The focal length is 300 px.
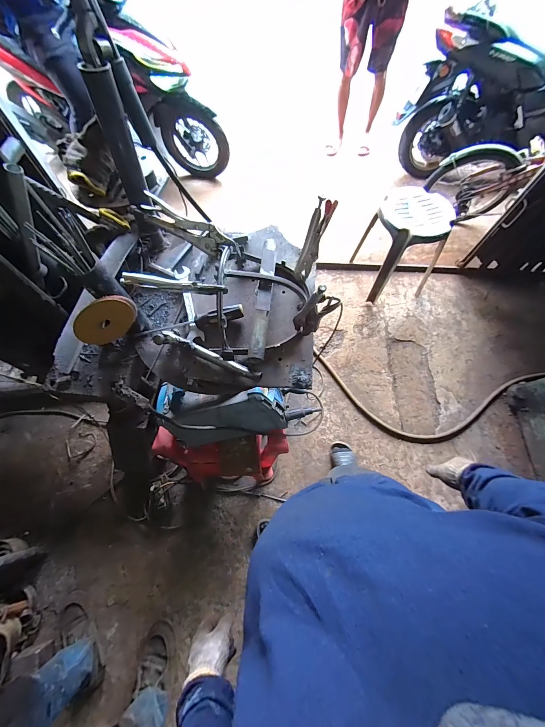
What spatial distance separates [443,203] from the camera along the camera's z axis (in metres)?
1.371

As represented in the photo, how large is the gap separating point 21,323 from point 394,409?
1.396 metres

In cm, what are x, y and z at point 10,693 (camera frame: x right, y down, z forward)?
(-57.1, 71.8, 65.6)

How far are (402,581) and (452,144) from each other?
256.0 centimetres

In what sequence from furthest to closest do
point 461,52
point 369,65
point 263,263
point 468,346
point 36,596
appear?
point 369,65 > point 461,52 > point 468,346 > point 36,596 > point 263,263

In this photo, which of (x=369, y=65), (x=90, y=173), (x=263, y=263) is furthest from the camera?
(x=369, y=65)

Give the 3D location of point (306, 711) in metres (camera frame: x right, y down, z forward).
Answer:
(0.022, 0.224, 0.194)

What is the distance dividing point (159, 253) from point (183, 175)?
187.6 centimetres

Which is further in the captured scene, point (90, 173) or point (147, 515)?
point (147, 515)

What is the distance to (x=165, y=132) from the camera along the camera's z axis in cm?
201.9

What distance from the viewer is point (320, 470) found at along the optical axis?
131.6 cm

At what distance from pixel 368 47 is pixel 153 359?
2432 mm

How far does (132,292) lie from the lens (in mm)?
720

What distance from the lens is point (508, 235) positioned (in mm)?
1481

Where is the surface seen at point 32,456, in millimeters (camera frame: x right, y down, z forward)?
(-1070, 415, 1342)

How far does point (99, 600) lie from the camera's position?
1.130 m

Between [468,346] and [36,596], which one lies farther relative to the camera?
[468,346]

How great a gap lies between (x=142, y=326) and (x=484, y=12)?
2.387 metres

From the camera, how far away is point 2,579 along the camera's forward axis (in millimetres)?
1050

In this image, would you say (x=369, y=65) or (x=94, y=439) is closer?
(x=94, y=439)

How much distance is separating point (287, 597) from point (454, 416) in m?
1.384

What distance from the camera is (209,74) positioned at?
2011 millimetres

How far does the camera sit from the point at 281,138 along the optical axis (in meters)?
2.352
